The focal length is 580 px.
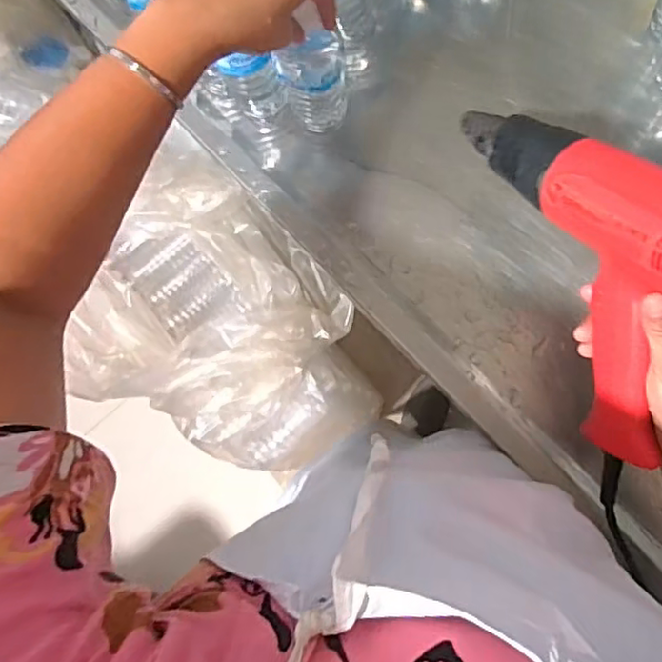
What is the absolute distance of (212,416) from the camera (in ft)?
2.890

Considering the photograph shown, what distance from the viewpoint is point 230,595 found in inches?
10.28

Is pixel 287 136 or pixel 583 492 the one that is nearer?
pixel 583 492

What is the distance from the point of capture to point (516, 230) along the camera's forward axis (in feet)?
1.836

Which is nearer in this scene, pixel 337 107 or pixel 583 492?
pixel 583 492

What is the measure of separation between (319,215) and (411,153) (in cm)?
11.7

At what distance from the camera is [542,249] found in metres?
0.545

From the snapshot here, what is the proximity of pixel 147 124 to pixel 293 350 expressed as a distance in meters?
0.518

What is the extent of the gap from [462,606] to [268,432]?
714 millimetres

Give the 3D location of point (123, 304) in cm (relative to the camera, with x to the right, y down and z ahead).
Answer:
(-32.6, -5.7, 104.0)

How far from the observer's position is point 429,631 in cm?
23.8

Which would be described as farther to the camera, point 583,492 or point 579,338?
point 583,492

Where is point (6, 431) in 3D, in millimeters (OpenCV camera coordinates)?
(-121, 35, 263)

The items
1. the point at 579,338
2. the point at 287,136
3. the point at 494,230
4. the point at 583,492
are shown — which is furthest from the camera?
the point at 287,136

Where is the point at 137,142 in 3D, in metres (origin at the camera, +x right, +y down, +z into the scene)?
(-0.113, -0.118, 0.368)

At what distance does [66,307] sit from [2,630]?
215 millimetres

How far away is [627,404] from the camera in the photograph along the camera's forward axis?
0.382 meters

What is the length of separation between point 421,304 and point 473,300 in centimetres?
5.1

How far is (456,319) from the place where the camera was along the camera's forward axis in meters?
0.548

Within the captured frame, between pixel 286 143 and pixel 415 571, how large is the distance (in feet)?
1.614

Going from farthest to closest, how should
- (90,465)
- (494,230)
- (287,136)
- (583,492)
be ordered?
(287,136) > (494,230) > (583,492) > (90,465)

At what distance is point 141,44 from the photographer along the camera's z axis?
351 millimetres

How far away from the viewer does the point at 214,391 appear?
85.0 cm
